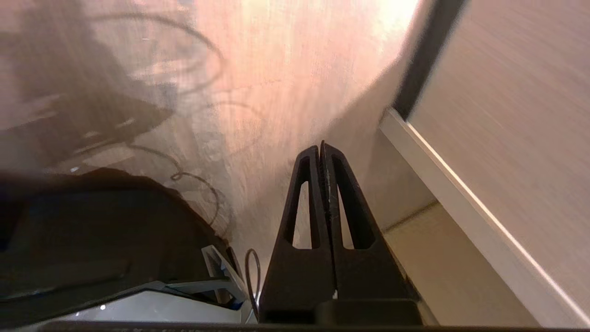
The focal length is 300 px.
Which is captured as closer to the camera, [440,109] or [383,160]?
[440,109]

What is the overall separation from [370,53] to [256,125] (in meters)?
0.230

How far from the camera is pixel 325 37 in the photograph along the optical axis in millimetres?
446

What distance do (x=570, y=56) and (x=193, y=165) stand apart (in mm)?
540

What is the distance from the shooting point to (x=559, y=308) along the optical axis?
0.399 m

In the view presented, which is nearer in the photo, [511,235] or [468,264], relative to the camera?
[511,235]

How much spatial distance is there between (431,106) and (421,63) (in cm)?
7.7

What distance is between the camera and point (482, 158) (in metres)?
0.457

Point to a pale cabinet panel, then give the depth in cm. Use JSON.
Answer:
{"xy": [507, 115], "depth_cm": 40.4}

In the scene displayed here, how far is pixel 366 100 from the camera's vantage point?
0.591 m

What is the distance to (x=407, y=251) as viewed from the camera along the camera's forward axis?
1180mm

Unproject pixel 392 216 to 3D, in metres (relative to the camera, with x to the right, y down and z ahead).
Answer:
(0.367, 0.197, 1.129)

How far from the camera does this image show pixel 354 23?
1.466ft

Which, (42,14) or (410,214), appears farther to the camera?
(410,214)

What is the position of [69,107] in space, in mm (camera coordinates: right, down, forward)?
(-283, -70, 370)

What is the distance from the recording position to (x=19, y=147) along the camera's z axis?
0.383 metres

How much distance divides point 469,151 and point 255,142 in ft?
1.196

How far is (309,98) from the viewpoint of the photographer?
52.8 centimetres
